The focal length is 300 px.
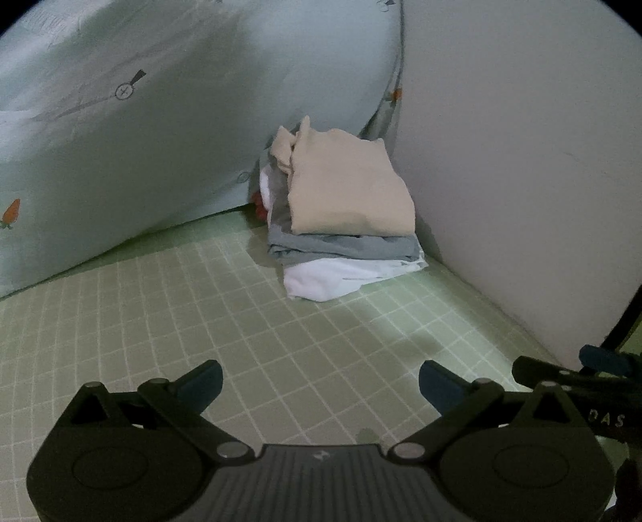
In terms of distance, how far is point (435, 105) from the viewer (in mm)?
435

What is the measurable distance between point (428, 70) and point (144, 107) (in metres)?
0.479

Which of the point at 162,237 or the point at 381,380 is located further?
the point at 162,237

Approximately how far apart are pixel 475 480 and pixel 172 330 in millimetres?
383

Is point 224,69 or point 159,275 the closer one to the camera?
point 224,69

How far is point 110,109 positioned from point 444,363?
569 mm

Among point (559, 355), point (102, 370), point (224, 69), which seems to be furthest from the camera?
point (559, 355)

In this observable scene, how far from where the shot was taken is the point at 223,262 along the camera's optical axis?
1.600 feet

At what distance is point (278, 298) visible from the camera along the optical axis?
43.3 centimetres

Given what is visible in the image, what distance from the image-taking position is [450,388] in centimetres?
10.5

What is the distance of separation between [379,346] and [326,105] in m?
0.424

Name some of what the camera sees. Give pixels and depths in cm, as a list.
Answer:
- green checked sheet (201, 321): 37.6 cm
- white wall (522, 161): 35.1 cm
- beige garment (345, 189): 42.3 cm
- pale blue carrot-print pillow (141, 121): 31.3 cm

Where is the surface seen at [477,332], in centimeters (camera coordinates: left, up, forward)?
(-24.3, -6.0, 42.4)

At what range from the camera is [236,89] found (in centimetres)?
36.6

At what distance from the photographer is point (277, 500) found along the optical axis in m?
0.045

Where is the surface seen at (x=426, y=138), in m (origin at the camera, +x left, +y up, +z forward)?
(-0.195, 0.289, 0.484)

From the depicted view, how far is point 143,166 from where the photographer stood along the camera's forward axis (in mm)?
371

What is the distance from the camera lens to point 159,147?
0.367 meters
